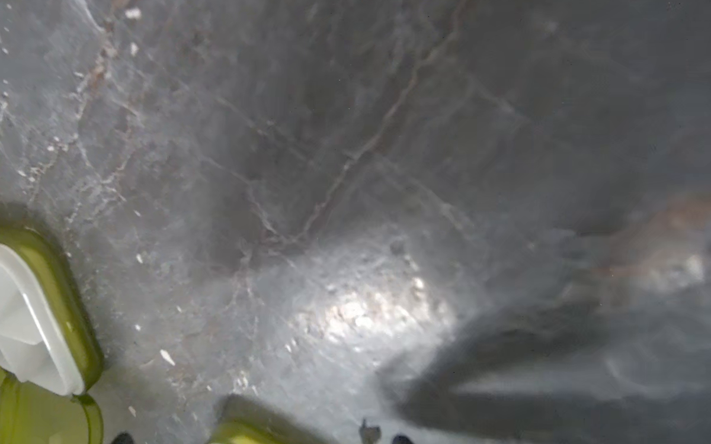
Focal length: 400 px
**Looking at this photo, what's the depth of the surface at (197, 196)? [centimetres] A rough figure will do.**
About 10 centimetres

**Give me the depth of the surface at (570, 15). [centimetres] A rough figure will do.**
About 7 centimetres

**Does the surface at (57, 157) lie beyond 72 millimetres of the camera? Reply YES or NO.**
YES

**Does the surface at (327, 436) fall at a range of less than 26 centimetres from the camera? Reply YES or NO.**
YES

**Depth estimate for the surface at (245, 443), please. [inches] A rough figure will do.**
About 5 inches

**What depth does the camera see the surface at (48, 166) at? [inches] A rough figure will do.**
About 5 inches

